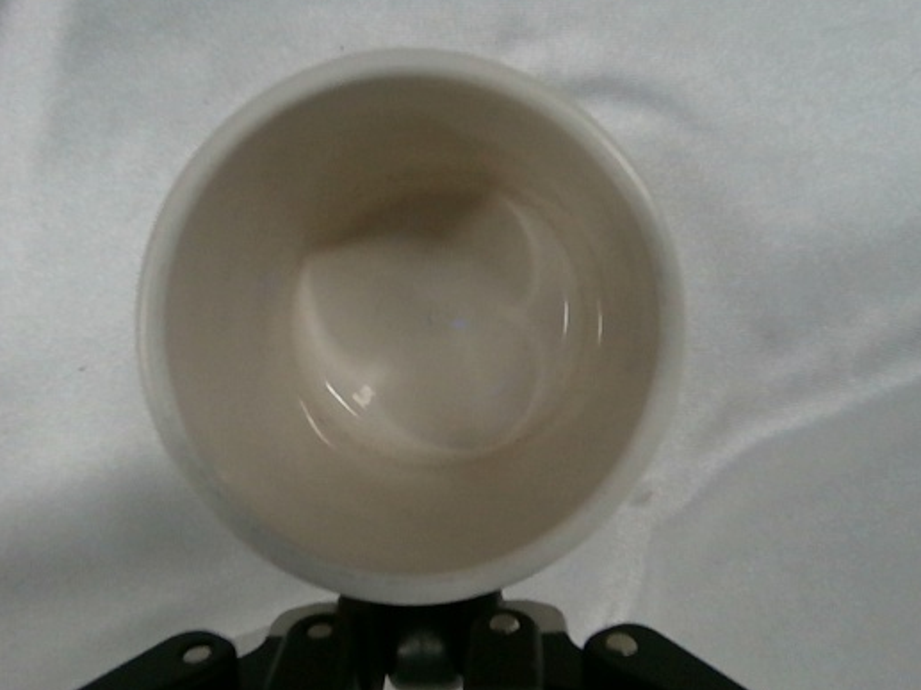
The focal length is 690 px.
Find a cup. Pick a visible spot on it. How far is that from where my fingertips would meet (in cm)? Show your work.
Where the fingertips would meet: pixel (429, 569), depth: about 16.4 cm
Cup: pixel (412, 323), depth: about 18.0 cm
Forward = object depth - fingertip depth = 18.0 - 16.4 = 1.6 cm
Right of the fingertips: about -0.5 cm
Down from the fingertips: about -5.8 cm
Total distance = sqrt(forward^2 + right^2 + down^2) = sqrt(1.6^2 + (-0.5)^2 + (-5.8)^2) = 6.0 cm
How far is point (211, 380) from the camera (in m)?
0.128
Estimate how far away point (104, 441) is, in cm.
22.3
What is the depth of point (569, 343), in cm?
17.8
